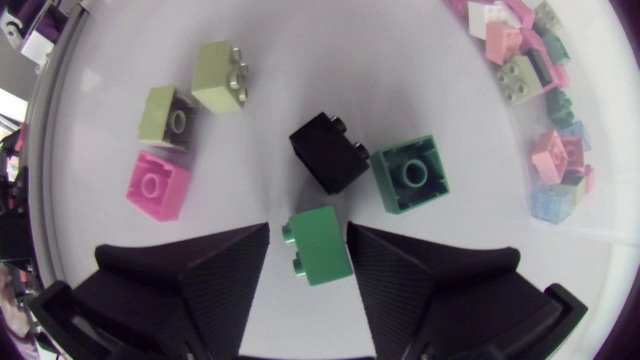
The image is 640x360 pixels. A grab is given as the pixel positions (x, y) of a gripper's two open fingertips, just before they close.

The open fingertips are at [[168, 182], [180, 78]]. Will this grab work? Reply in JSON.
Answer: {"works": true}

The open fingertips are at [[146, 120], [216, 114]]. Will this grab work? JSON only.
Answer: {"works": false, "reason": "blocked"}

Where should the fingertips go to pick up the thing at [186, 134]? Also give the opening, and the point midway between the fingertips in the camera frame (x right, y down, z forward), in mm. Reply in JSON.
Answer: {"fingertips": [[160, 173], [199, 80]], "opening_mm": 63, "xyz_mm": [-81, -26, 121]}

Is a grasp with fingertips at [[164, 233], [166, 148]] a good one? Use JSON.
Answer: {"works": false, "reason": "blocked"}

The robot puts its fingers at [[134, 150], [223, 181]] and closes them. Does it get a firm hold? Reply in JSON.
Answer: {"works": true}

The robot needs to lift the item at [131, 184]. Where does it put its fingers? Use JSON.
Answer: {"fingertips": [[127, 174], [206, 230]]}

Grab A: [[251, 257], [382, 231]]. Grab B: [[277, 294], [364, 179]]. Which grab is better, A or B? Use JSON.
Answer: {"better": "A", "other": "blocked"}

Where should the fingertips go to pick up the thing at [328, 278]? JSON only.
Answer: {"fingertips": [[270, 250], [358, 226]]}

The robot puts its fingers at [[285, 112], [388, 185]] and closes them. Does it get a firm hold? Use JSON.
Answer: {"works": true}

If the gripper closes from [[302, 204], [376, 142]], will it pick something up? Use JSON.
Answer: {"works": false, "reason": "blocked"}

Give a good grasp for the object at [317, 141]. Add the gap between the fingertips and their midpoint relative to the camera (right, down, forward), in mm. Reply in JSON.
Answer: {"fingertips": [[280, 123], [376, 195]], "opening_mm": 63, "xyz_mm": [9, -5, 117]}

